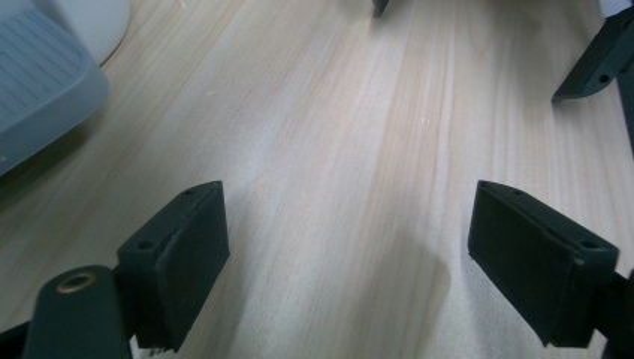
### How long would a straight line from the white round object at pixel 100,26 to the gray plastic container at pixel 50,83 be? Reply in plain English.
It comes to 4.7 centimeters.

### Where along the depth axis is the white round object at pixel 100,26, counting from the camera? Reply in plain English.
That's 12.0 centimeters.

